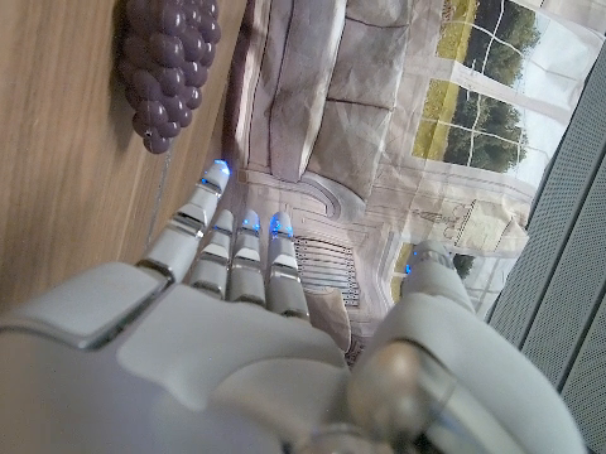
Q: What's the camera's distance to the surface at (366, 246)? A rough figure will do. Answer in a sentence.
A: That's 72cm.
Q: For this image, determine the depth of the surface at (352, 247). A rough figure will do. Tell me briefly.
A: About 71cm.
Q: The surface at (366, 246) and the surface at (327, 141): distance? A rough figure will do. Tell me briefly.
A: Close to 26cm.
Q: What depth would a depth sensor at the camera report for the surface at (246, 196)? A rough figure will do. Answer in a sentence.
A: I'd say 60cm.
